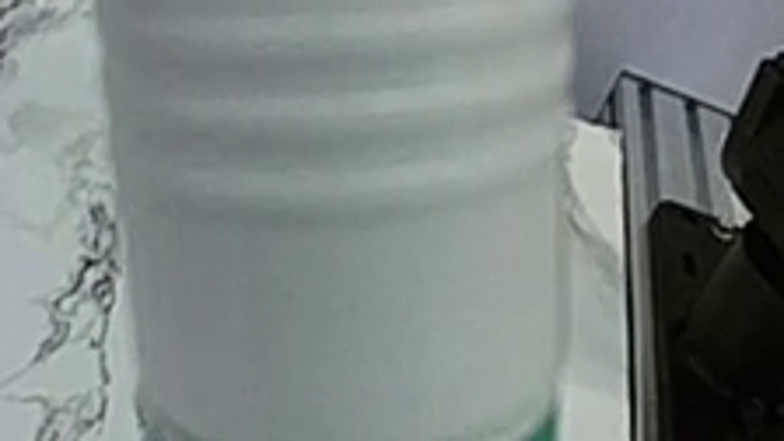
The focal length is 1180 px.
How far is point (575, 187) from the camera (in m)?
0.550
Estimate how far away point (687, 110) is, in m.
0.652
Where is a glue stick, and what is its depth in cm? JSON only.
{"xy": [334, 47], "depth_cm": 4.0}
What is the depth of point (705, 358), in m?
0.456
